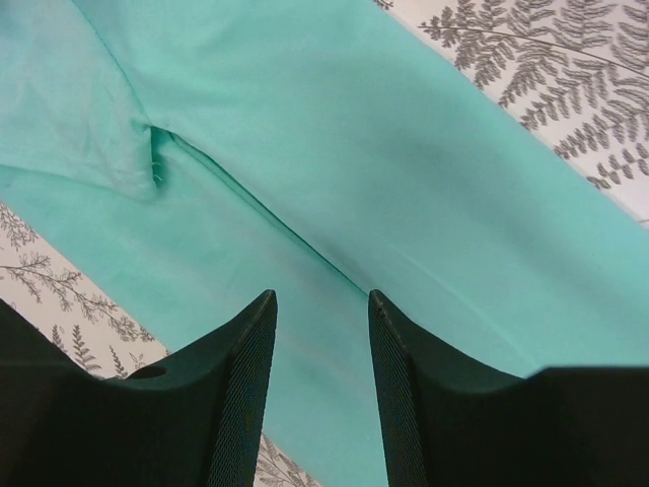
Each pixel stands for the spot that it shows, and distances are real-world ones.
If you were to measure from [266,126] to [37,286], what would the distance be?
0.672ft

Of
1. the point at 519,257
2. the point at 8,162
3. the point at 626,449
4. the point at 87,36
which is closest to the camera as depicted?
the point at 626,449

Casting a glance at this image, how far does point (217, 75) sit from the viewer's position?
0.201 meters

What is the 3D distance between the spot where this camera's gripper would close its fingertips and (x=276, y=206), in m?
0.078

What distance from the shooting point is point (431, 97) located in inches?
7.05

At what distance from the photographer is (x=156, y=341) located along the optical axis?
258 mm

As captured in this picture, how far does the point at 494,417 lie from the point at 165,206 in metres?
0.220

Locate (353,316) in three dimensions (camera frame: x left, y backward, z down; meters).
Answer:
(-0.015, -0.216, 0.037)

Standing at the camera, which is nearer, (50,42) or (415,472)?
(415,472)

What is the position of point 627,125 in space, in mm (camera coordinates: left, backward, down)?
(-125, -163, -51)

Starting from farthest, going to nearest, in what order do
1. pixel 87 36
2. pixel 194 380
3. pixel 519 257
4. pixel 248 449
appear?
pixel 87 36 → pixel 519 257 → pixel 248 449 → pixel 194 380

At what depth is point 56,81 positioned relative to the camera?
22.9cm

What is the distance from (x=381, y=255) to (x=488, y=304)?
2.26 inches

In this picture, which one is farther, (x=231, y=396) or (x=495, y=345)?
(x=495, y=345)

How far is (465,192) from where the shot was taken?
0.608 ft

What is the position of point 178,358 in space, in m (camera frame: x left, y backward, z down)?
(0.031, -0.084, 0.023)

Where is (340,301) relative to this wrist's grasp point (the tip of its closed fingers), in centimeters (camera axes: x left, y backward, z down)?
(-1.0, -6.6, 1.0)

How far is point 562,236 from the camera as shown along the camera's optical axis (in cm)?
17.9

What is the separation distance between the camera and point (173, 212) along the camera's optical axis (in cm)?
23.0

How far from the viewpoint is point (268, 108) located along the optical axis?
0.654 feet

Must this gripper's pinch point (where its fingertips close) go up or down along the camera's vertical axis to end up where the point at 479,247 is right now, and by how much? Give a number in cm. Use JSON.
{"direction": "up", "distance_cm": 2.0}

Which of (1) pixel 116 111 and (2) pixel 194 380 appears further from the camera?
(1) pixel 116 111

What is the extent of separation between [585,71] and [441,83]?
5.7cm

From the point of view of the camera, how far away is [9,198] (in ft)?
0.854

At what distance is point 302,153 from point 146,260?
0.120 meters

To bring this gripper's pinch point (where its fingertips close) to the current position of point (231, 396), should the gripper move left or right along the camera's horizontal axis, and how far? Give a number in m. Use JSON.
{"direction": "left", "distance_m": 0.017}

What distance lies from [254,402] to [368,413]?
0.471 ft
